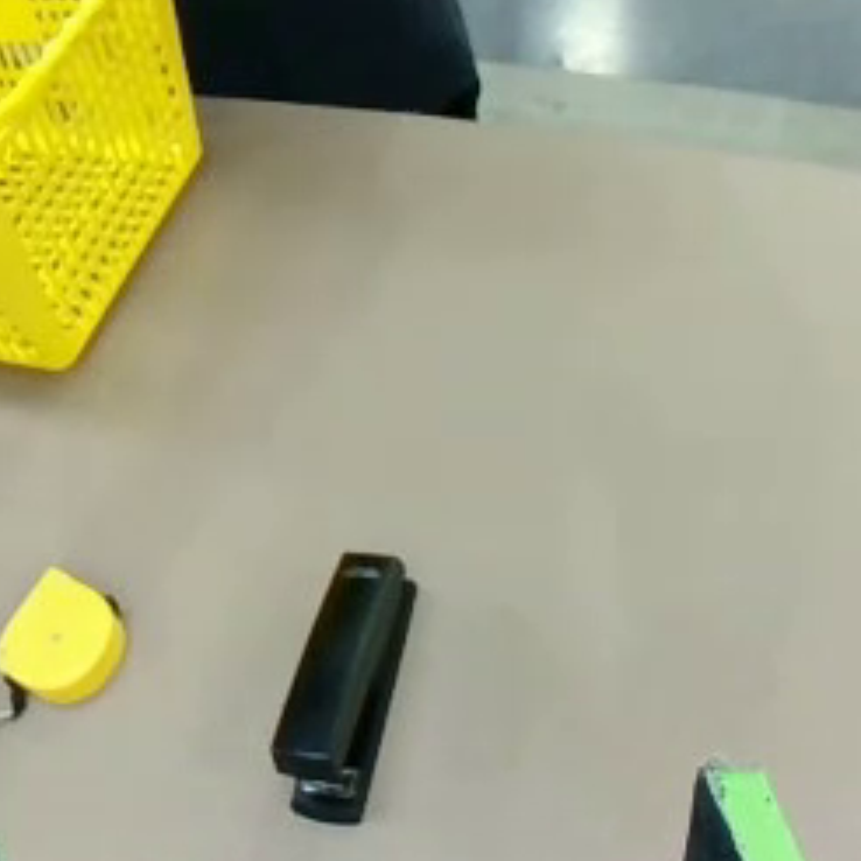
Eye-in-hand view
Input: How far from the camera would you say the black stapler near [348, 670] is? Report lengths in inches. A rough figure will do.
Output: 21 in
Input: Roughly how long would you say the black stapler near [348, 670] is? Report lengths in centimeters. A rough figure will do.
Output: 12 cm
